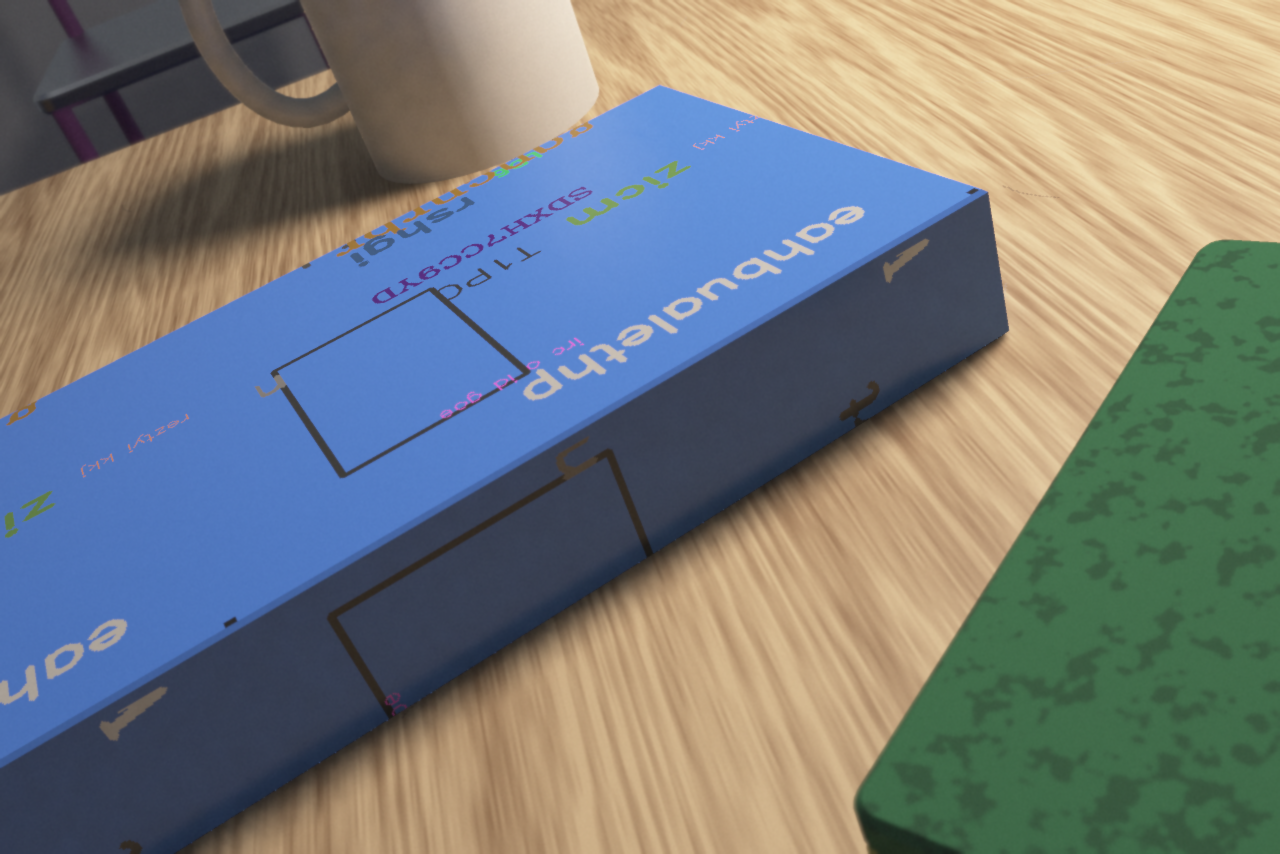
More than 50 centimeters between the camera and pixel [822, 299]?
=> no
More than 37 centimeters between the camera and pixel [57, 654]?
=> no
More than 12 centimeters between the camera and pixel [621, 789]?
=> yes
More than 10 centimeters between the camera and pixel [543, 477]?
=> yes
